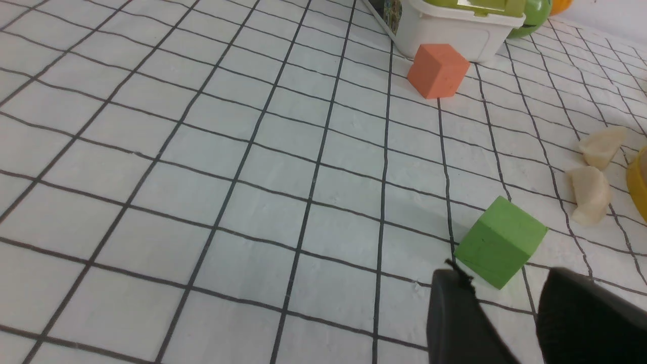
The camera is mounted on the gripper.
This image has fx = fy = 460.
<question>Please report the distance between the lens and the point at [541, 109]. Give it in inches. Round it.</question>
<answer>18 inches</answer>
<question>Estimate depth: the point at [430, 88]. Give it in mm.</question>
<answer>403 millimeters</answer>
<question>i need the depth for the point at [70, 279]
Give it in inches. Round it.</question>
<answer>8 inches</answer>
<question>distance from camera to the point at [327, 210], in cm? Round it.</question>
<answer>28 centimeters</answer>
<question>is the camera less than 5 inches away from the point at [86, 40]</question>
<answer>no</answer>
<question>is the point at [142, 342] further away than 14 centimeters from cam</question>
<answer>yes</answer>
